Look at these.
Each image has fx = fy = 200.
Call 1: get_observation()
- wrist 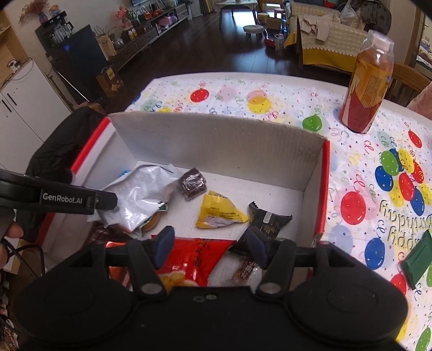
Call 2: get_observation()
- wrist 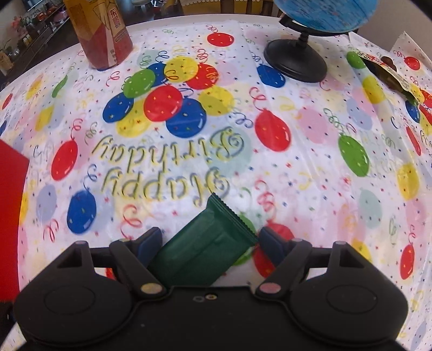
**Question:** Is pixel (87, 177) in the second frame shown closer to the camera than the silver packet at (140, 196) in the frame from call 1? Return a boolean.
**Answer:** true

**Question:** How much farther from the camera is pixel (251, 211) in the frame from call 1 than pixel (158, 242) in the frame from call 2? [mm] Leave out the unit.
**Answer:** 110

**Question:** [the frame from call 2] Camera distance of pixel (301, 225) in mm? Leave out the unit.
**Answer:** 158

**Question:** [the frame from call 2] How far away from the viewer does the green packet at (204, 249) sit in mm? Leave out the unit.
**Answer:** 130

